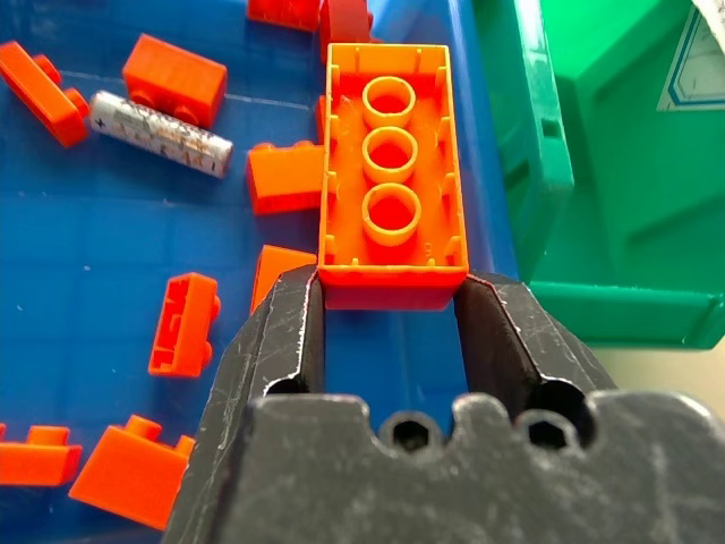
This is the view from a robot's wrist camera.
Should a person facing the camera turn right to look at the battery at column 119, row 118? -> Yes.
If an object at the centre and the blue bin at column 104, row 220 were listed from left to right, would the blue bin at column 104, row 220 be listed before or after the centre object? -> Before.
